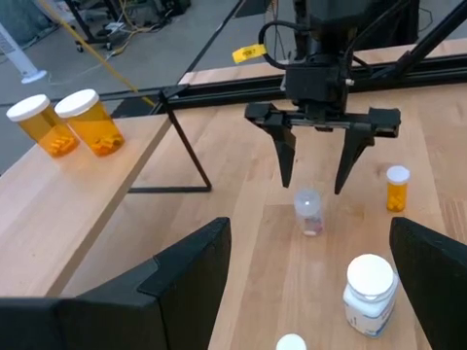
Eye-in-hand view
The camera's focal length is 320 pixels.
<question>gripper aperture needed for the orange pill bottle seen at (80,108)?</question>
<answer>around 4.1 cm</answer>
<question>Depth to the orange pill bottle seen at (80,108), please.</question>
<answer>around 32.9 cm</answer>
<question>For this image, determine the depth of the white cap seen at (35,103).</question>
<answer>around 35.9 cm</answer>
<question>How far apart, point to point, are the orange pill bottle seen at (80,108) and the white cap seen at (35,103)?</question>
<answer>around 7.8 cm</answer>
